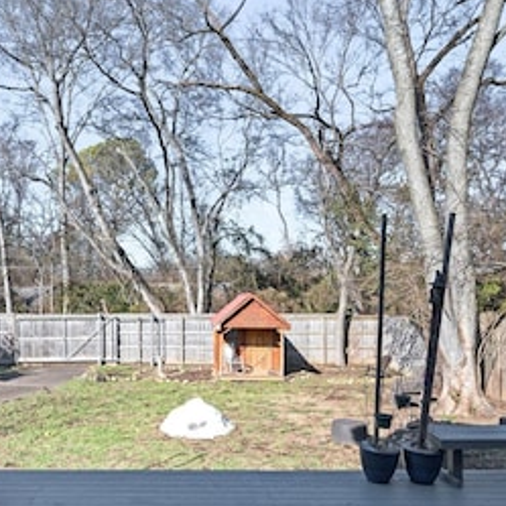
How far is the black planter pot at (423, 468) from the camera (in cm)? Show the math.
Edges: (403, 460), (444, 460)
Physical size ≈ 30.3 cm
Apparent size = 444 - 403 = 41 px
Focal length ≈ 710 px
Depth = focal length · physical size / apparent size = 710 · 30.3 / 41 = 524.7 cm
